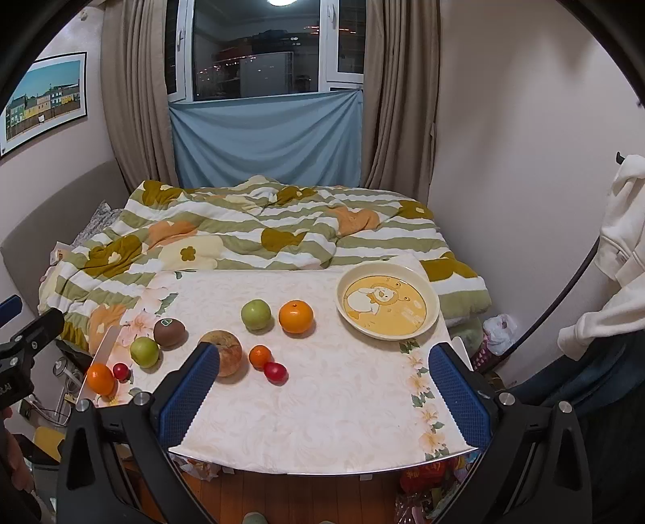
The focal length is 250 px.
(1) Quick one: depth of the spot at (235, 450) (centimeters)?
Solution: The spot at (235, 450) sits about 25.4cm away.
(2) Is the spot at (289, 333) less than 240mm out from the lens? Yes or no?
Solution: No
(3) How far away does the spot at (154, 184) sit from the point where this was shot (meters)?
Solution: 1.045m.
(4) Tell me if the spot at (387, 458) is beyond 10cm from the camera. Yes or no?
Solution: Yes
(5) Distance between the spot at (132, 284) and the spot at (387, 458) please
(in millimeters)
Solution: approx 999mm
